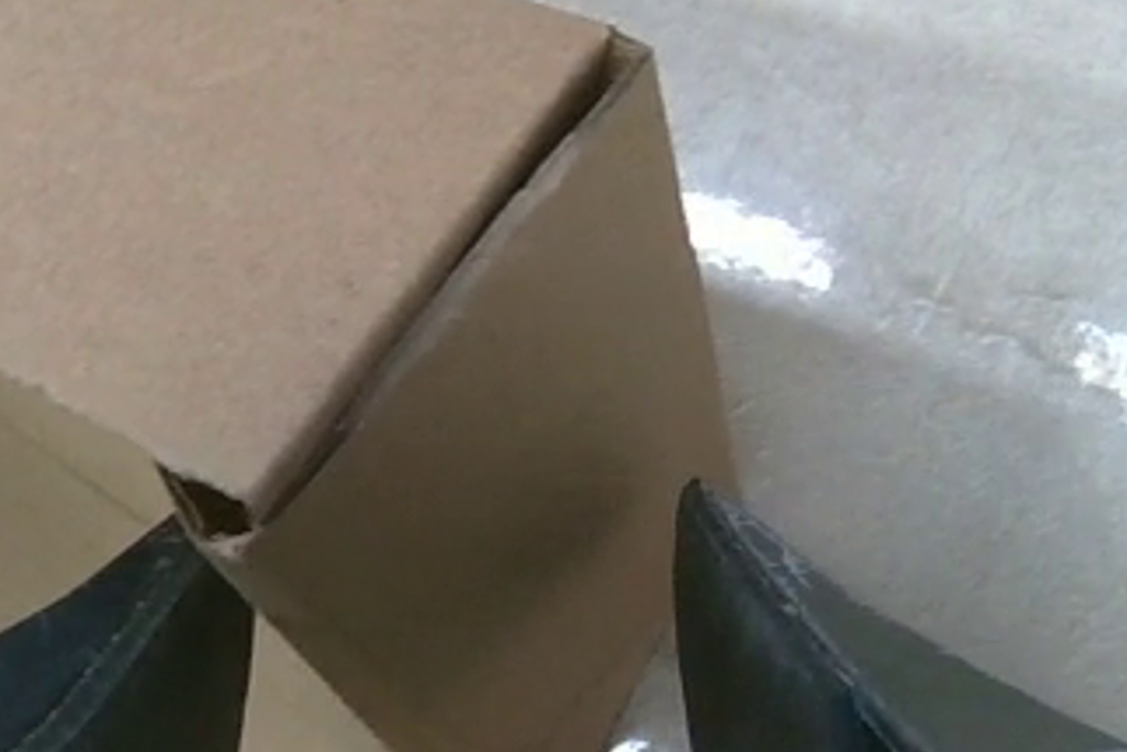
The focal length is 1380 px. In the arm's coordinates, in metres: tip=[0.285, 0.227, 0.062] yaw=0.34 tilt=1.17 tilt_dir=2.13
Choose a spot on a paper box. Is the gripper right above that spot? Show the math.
Paper box: at (313, 218)
Where the gripper would land: (463, 519)
Offset right in the image ≈ 0.012 m (measured in the arm's xy plane; from this camera angle, the point appears left of the landing spot)
Offset up in the image ≈ 0.018 m
Image right, in the arm's axes = (cos(yaw), sin(yaw)) = (cos(0.34), sin(0.34)) = (0.943, 0.333)
Image up, in the arm's axes = (-sin(yaw), cos(yaw)) = (-0.333, 0.943)
Move = offset right × image right + offset up × image up = 0.012 × (0.943, 0.333) + 0.018 × (-0.333, 0.943) = (0.005, 0.021) m
Goal = tip + move = (0.285, 0.227) + (0.005, 0.021) = (0.290, 0.248) m
Length of the move = √(0.005² + 0.021²) = 0.022 m
Lined up (within 0.02 m)? 0.022 ≥ 0.02, so no
